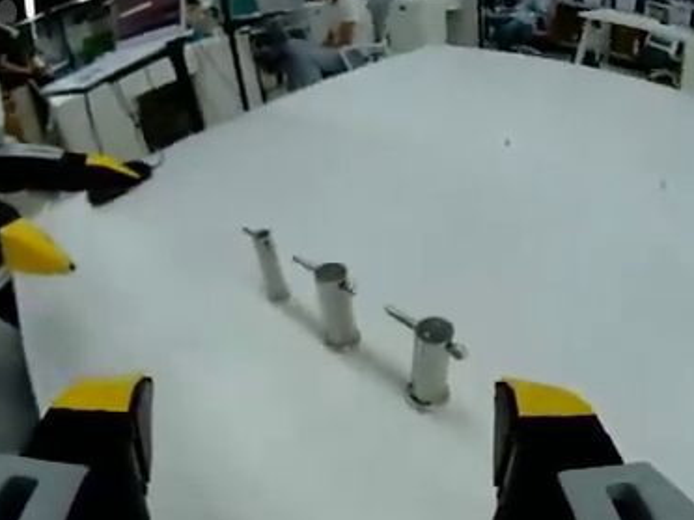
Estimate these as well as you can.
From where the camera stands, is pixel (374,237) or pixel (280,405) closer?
pixel (280,405)
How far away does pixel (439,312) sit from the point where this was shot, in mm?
281 mm
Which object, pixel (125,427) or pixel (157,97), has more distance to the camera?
pixel (157,97)
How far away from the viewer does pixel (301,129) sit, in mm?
595 mm
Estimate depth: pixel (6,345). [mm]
263 mm
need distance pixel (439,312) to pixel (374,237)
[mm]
106 mm
